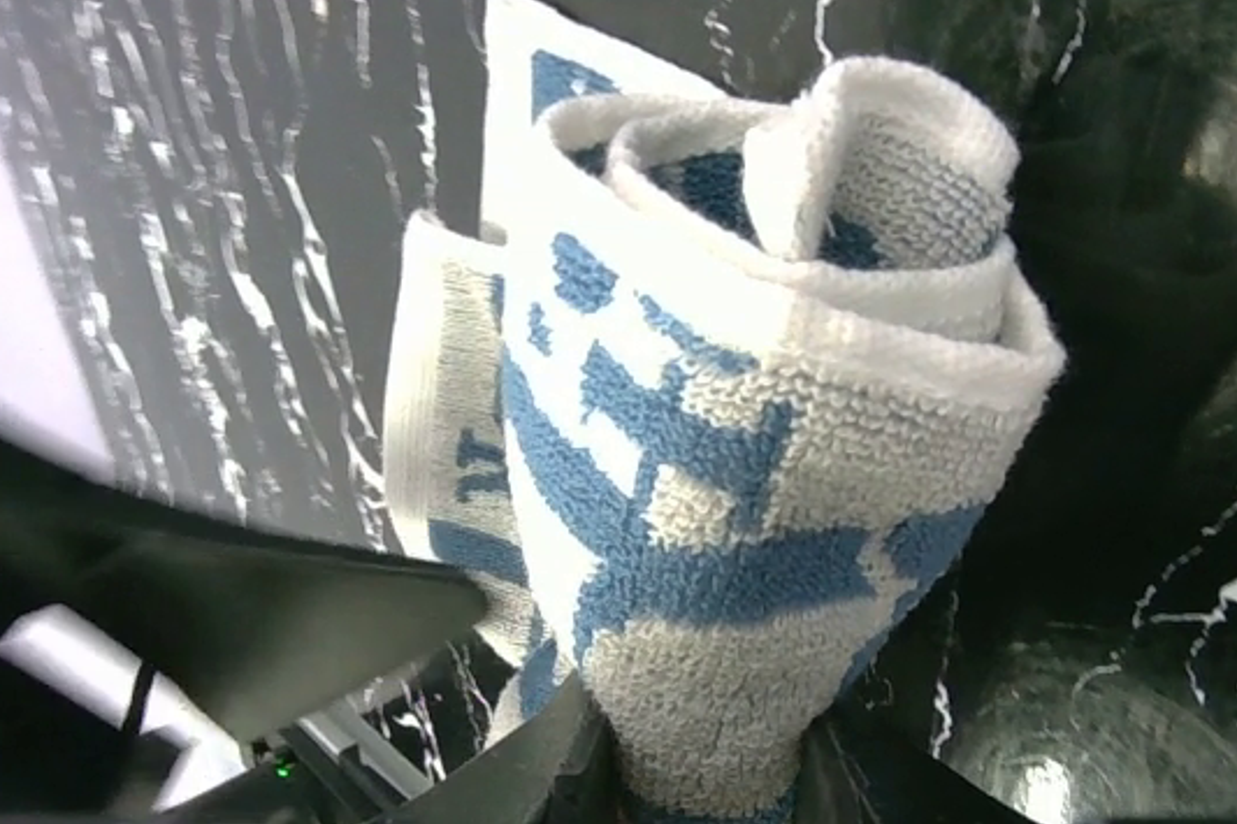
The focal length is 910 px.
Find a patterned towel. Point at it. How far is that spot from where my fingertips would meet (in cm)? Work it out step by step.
Where the fingertips would meet: pixel (706, 664), depth ≈ 14.9 cm
Patterned towel: pixel (783, 356), depth ≈ 7.8 cm
Forward = object depth - fingertip depth = 7.8 - 14.9 = -7.1 cm
Right of the fingertips ≈ 0.7 cm
Down from the fingertips ≈ -3.6 cm
Straight-line distance = sqrt(forward^2 + right^2 + down^2) = sqrt((-7.1)^2 + 0.7^2 + (-3.6)^2) = 8.0 cm
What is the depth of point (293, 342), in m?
0.292
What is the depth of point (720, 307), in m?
0.079
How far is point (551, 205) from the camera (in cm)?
8.8
